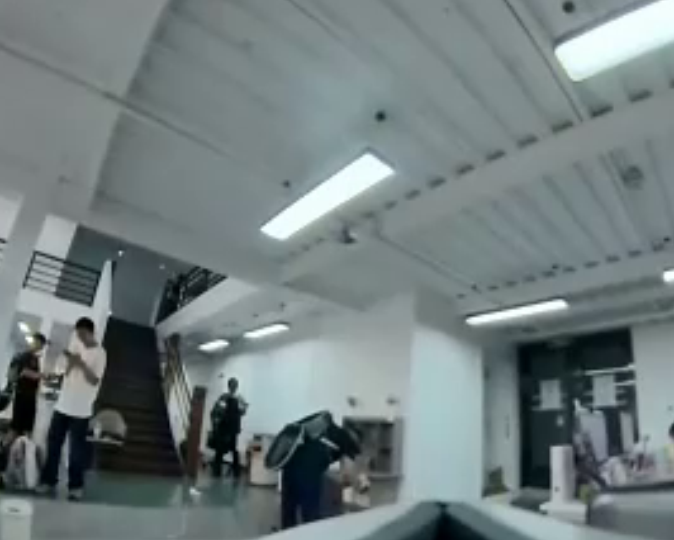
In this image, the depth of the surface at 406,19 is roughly 159.8 centimetres.
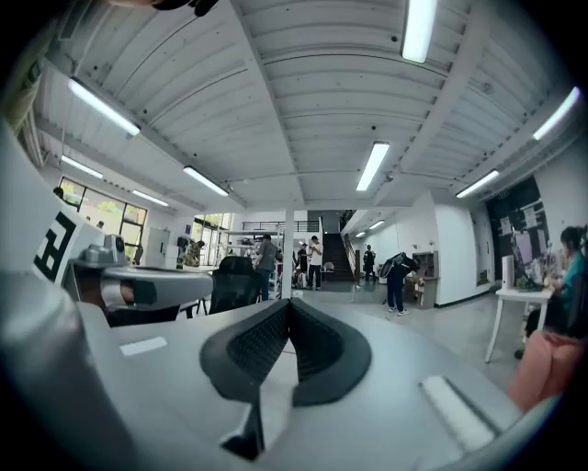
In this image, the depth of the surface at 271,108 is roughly 119.4 centimetres.
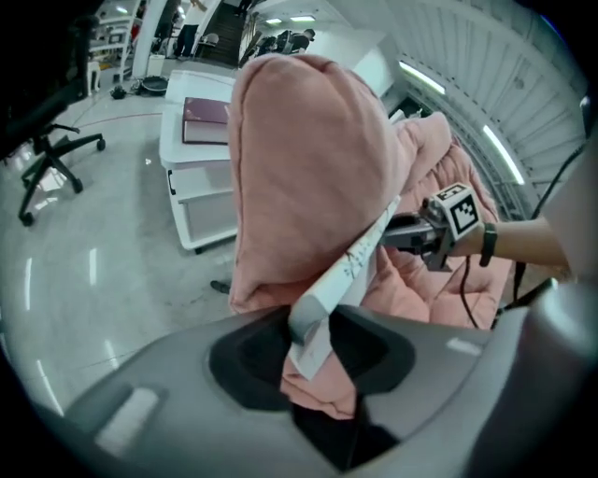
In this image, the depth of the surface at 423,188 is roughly 35.1 centimetres.
